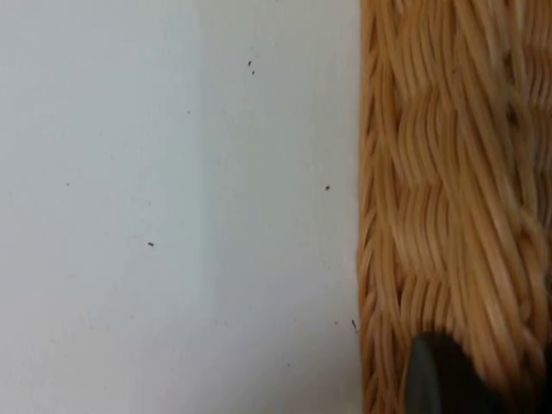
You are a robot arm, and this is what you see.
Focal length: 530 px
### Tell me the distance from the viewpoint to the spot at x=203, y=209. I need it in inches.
approx. 6.1 in

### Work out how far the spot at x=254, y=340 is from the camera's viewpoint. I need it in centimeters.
approx. 15.6 cm

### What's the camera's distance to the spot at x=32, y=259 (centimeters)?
approx. 13.6 cm

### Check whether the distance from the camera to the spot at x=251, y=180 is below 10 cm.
no

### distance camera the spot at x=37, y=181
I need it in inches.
approx. 5.3 in

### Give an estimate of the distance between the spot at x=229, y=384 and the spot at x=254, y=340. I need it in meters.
approx. 0.014 m

